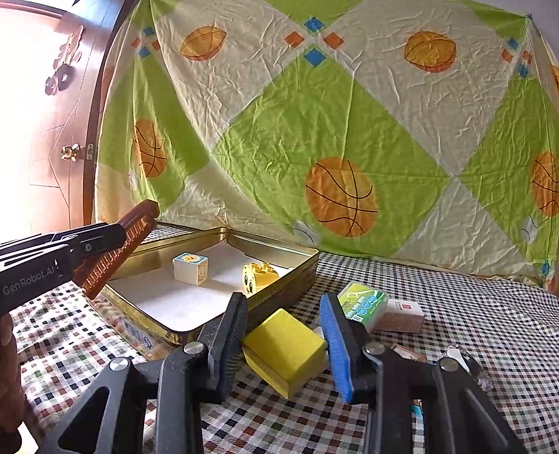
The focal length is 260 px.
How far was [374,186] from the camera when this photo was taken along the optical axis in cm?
48.1

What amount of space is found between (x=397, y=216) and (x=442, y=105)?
26.8 centimetres

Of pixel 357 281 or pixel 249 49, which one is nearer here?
pixel 357 281

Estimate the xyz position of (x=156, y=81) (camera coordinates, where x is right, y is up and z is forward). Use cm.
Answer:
(-34.8, 41.4, 57.6)

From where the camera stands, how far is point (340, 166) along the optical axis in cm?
49.3

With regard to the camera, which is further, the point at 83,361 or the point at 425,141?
the point at 425,141

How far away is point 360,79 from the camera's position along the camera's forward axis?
45.0 cm

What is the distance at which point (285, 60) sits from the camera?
0.48 m

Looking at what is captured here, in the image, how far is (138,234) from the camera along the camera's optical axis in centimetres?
18.6

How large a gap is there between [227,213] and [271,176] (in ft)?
0.47

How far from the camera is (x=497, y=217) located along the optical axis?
0.41m

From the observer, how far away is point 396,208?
1.562 feet

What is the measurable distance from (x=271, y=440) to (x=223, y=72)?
0.66 meters

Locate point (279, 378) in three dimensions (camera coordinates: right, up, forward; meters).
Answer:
(0.000, -0.059, 0.087)

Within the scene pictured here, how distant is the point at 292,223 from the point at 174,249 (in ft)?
0.88

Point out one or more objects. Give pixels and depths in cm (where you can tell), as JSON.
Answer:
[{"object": "wooden door", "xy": [51, 114]}, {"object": "small white-and-brown box", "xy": [401, 315], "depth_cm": 25.7}, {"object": "yellow block", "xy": [285, 348], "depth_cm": 9.4}, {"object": "comb", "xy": [125, 250]}]

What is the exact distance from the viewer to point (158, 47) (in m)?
0.56

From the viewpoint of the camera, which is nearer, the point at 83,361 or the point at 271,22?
the point at 83,361
